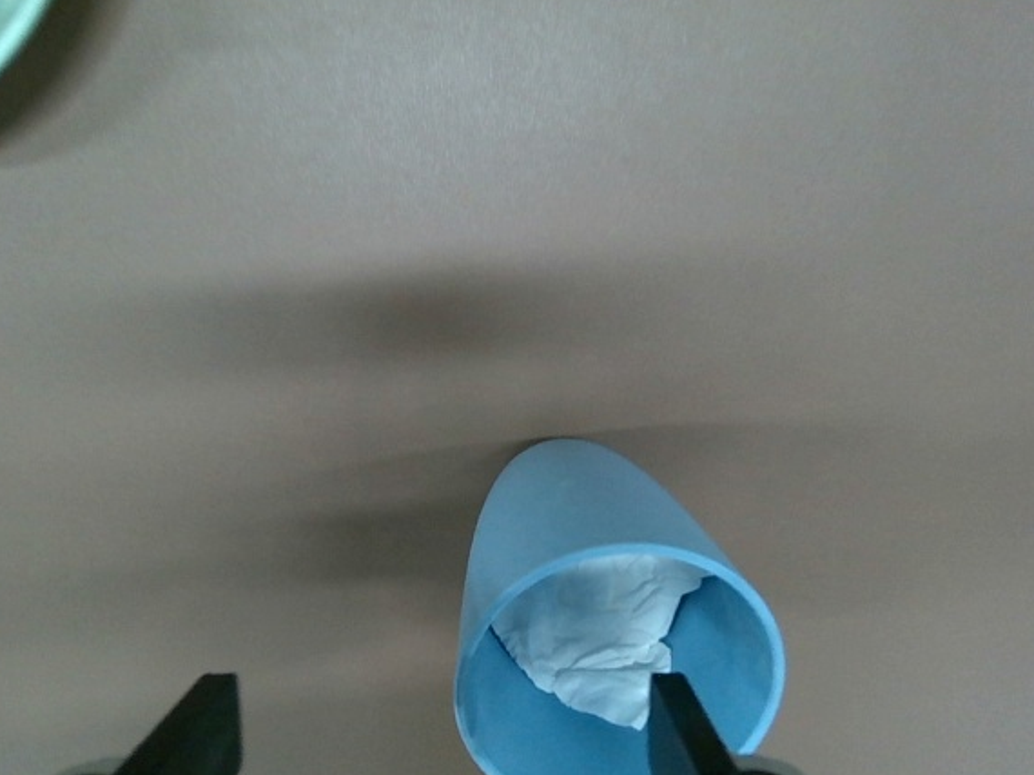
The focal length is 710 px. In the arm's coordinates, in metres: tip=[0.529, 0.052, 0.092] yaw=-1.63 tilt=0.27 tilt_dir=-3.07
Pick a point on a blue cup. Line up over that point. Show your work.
Blue cup: at (566, 505)
Going straight down, the gripper lands at: (446, 687)
Gap right in the picture: about 0.032 m
Gap up in the picture: about 0.031 m
Picture right, in the arm's axes = (cos(yaw), sin(yaw)) = (cos(-1.63), sin(-1.63)) = (-0.059, -0.998)
Picture up, in the arm's axes = (-sin(yaw), cos(yaw)) = (0.998, -0.059)
Move = gap right * picture right + gap up * picture up = 0.032 * (-0.059, -0.998) + 0.031 * (0.998, -0.059) = (0.029, -0.034) m
Goal = tip + move = (0.529, 0.052) + (0.029, -0.034) = (0.558, 0.018) m
Length of the move = sqrt(0.029^2 + (-0.034)^2) = 0.045 m
Lined up already (within 0.02 m)? 0.045 >= 0.02, so no
